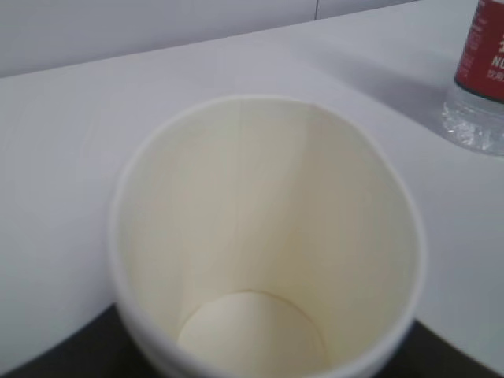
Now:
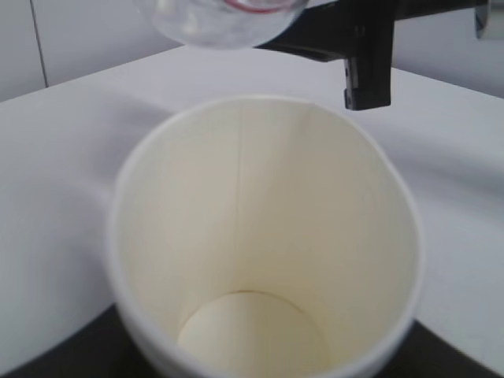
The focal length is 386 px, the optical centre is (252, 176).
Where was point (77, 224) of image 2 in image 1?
[367, 102]
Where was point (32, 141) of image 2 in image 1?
[317, 51]
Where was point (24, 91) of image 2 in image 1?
[299, 21]
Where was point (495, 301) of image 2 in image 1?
out of view
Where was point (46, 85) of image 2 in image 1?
[313, 19]
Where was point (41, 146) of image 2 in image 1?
[324, 54]
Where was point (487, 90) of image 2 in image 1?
out of view
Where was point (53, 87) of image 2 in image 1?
[320, 20]
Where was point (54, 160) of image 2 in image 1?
[337, 64]
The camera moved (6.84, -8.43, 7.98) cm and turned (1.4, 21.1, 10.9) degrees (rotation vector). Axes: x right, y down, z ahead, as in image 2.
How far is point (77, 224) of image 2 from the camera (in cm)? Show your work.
In image 1: (367, 102)
Lens distortion: small
With the camera's turn undone = (367, 102) rotated by (-1.4, -21.1, -10.9) degrees = (208, 108)
Parallax in x = 208 − 77 = 131 px
Pixels from centre = 208 − 252 = -44 px
Depth = (focal length × move right − pixels from centre × move ahead) / parallax = (386 × 6.84 − (-44) × 7.98) / 131 = (2640.24 − (-351.12)) / 131 = 2991.36 / 131 = 22.8 cm
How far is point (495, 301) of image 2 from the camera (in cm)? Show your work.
In image 1: out of view, so can't triangulate
Depth ≈ 22.6 cm
